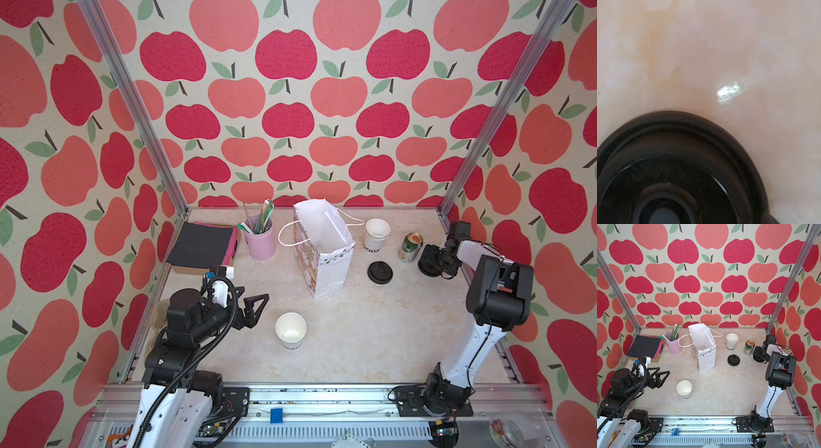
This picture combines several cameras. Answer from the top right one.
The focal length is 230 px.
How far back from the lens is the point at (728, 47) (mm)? The point at (728, 47) sits about 108 mm away.
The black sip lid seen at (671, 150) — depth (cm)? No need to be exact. 9 cm.
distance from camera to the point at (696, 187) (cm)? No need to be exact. Its depth is about 9 cm.
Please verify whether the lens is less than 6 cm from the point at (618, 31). No.
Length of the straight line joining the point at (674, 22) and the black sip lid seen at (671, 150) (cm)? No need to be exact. Just about 6 cm.
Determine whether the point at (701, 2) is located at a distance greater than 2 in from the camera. Yes.
